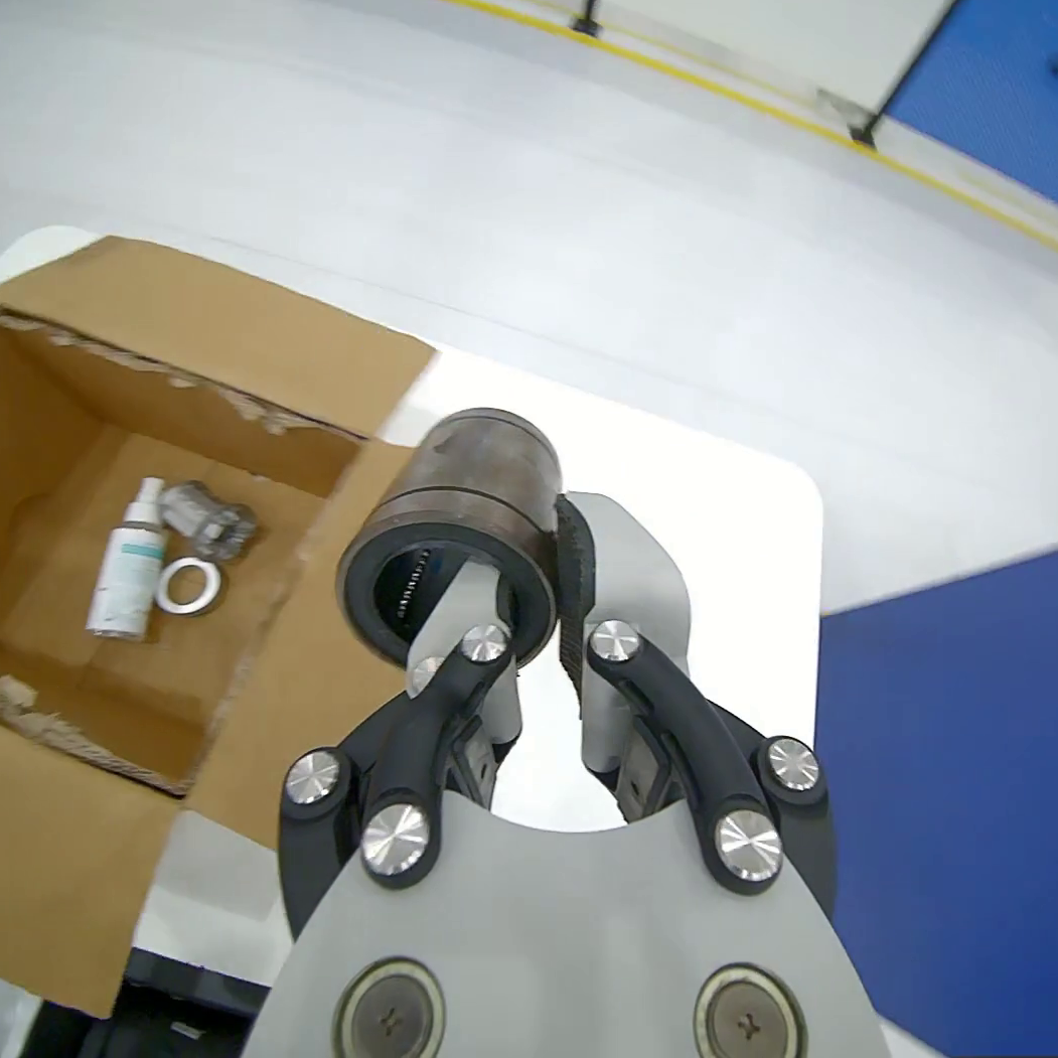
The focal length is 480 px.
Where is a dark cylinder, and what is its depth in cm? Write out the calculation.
Location: (480, 487)
Edge pixels: (359, 534), (554, 541)
Size in the image = √((554 - 359)² + (541 - 534)²) = 195 px
Real size ≈ 4.3 cm
Depth = focal length × real size / size in the image = 480 × 4.3 / 195 = 10.6 cm
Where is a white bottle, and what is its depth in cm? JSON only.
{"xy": [135, 547], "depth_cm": 38.1}
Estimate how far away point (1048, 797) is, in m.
0.493
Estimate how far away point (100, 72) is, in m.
1.445
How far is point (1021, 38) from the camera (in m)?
1.800
